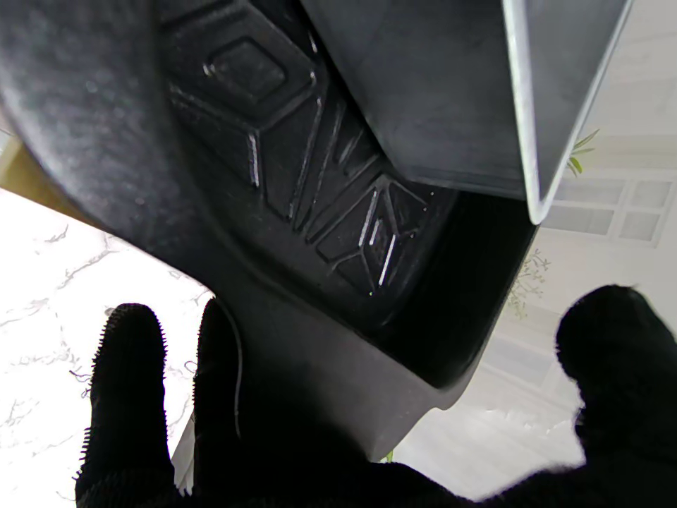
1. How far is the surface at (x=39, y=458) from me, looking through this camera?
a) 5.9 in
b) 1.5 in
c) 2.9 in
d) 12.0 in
d) 12.0 in
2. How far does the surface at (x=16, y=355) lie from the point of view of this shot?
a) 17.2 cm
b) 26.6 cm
b) 26.6 cm
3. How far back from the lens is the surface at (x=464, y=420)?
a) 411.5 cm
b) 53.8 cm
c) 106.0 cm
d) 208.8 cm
b) 53.8 cm
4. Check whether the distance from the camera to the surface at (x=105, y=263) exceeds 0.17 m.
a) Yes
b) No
a) Yes
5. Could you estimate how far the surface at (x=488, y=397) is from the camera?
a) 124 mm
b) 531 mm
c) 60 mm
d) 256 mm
b) 531 mm
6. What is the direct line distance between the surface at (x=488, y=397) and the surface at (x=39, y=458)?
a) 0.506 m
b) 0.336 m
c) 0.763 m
a) 0.506 m
